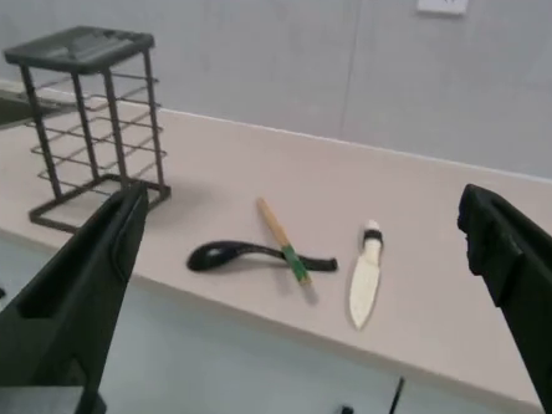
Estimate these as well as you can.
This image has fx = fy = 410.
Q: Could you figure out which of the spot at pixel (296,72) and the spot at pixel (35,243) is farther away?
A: spot at pixel (296,72)
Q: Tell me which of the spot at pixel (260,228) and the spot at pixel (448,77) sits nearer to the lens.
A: spot at pixel (260,228)
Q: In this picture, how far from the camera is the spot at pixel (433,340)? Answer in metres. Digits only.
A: 0.374
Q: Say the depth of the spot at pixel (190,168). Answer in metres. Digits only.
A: 0.705
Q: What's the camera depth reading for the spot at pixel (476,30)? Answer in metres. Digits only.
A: 0.752
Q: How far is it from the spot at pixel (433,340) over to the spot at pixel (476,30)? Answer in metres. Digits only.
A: 0.639
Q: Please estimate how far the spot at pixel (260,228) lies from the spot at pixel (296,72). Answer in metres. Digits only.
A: 0.498
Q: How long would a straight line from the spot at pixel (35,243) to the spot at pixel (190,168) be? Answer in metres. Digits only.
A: 0.294
